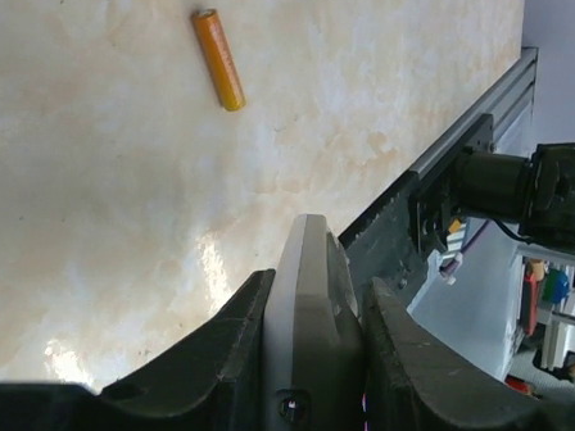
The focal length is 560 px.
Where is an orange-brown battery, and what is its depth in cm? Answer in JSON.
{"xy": [205, 18], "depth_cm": 21.8}
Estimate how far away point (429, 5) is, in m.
0.418
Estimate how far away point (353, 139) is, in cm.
35.6
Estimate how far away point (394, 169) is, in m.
0.422
